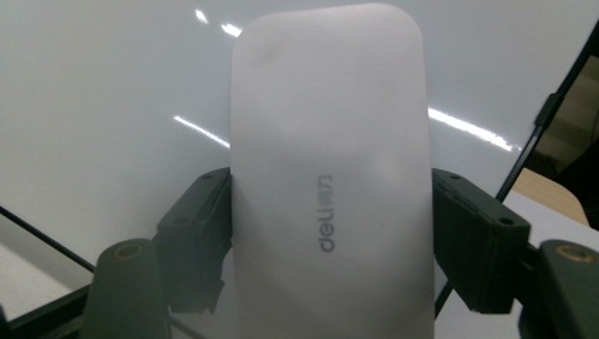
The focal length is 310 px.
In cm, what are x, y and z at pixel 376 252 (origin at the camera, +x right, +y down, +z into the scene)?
(2.2, 2.3, 8.6)

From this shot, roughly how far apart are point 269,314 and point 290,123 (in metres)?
0.06

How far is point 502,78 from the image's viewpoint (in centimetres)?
11.3

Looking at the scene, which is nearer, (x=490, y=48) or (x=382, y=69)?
(x=382, y=69)

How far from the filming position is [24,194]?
143mm

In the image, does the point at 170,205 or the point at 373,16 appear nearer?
the point at 373,16

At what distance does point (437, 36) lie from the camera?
117 millimetres

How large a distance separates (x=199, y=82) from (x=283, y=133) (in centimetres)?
5.4

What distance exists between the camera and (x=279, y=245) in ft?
0.29

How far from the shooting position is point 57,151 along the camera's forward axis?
0.14 meters

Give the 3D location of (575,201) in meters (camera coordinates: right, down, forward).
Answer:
(0.322, 0.037, 0.355)

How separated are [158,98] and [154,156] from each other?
2.5 cm

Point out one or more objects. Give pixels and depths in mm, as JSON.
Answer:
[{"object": "eraser", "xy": [328, 163], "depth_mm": 89}]

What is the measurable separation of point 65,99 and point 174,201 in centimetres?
7.2

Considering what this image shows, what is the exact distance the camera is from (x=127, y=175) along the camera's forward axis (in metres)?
0.13

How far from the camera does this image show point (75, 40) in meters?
0.14

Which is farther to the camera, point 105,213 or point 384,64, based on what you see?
point 105,213

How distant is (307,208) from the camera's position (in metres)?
0.09
